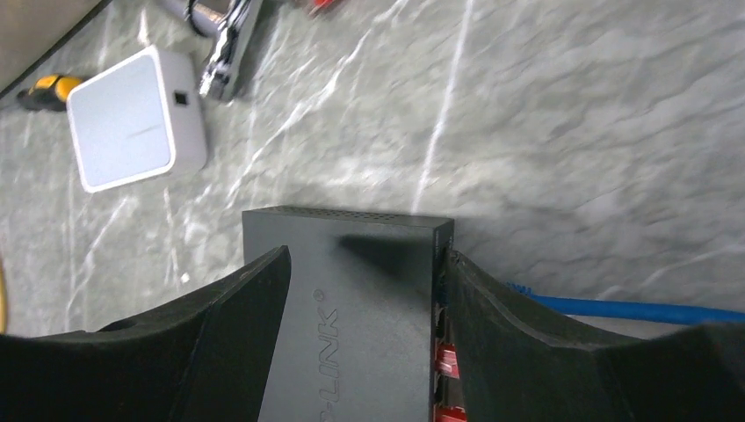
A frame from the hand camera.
With respect to the fingers, the red plugs at (446, 360) is located on the right.
The switch at (351, 308) lies at roughly 15.9 cm from the camera.
The camera is separated from the red plugs at (446, 360) by 15.5 cm.
